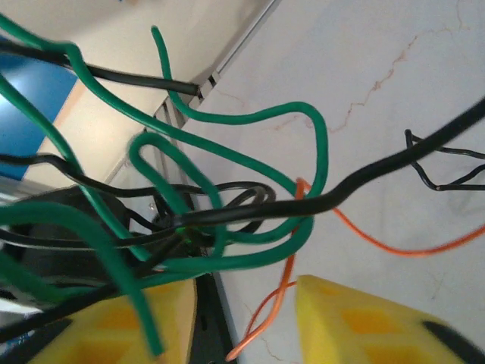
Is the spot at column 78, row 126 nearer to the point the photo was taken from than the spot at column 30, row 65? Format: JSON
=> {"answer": false}
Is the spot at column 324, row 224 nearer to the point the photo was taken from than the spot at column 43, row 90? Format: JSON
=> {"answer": true}
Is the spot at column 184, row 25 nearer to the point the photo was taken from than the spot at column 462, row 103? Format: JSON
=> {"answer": false}
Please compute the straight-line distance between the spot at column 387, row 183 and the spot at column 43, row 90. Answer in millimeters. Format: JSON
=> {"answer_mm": 466}
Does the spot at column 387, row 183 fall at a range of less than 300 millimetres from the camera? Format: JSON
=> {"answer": true}
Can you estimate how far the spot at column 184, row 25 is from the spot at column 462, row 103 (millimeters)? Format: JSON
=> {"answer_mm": 381}
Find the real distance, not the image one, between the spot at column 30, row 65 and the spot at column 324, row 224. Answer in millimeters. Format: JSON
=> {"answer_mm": 436}
